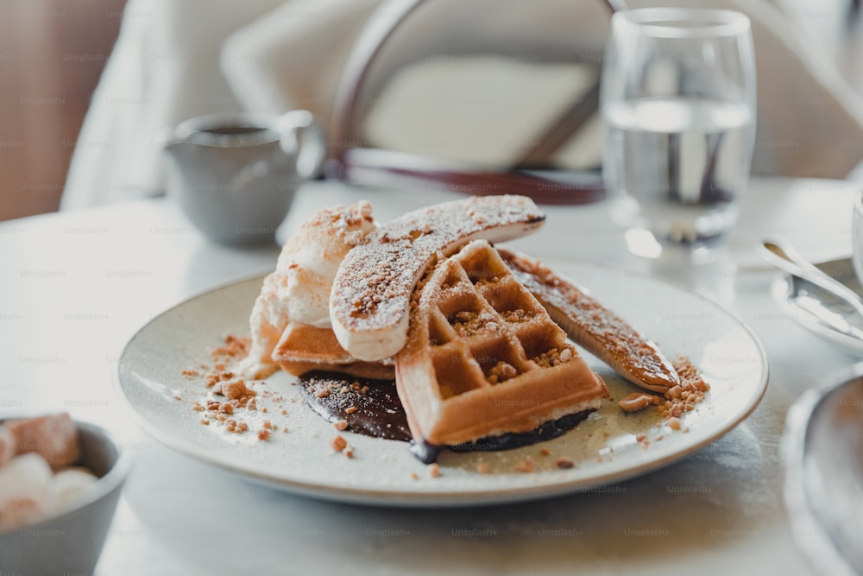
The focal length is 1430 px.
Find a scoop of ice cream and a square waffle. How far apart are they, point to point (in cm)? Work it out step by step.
Scoop of ice cream: pixel (304, 280), depth ≈ 58.0 cm
Square waffle: pixel (486, 355), depth ≈ 55.6 cm
Offset across the image ≈ 7.9 cm
Depth offset = 58.0 − 55.6 = 2.4 cm
Straight-line distance = √(offset across the image² + depth offset²) = √(7.9² + 2.4²) = 8.3 cm
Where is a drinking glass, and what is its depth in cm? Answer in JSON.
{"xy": [678, 127], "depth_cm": 76.5}
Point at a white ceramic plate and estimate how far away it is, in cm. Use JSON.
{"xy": [461, 475], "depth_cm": 49.8}
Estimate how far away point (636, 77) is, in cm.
77.5
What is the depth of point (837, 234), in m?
0.791
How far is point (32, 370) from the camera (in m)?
0.622
